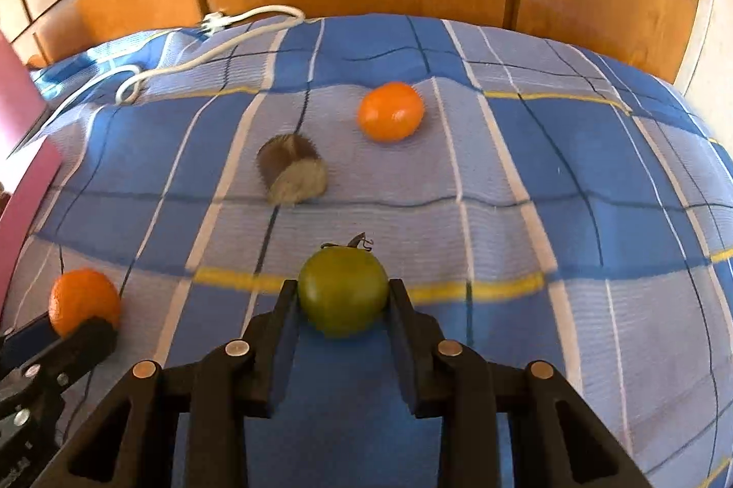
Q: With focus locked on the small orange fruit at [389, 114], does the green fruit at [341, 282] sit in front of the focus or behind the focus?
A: In front of the focus
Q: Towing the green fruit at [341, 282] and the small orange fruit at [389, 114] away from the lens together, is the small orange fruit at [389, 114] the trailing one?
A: No
